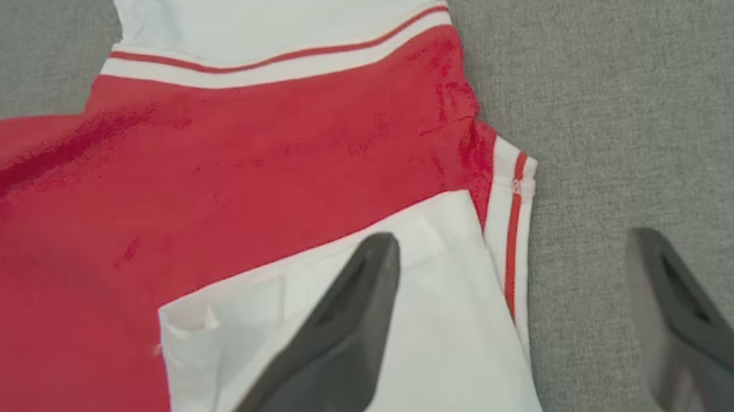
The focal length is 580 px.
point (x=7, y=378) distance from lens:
0.27 metres.
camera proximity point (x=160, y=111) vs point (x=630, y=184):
Point (x=630, y=184).
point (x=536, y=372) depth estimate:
0.19 metres.
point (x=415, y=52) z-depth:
0.24 metres.
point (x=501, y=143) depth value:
0.22 metres.
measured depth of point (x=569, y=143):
0.21 metres.
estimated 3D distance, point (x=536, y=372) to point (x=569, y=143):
0.09 metres.
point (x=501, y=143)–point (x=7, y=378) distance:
0.22 metres.
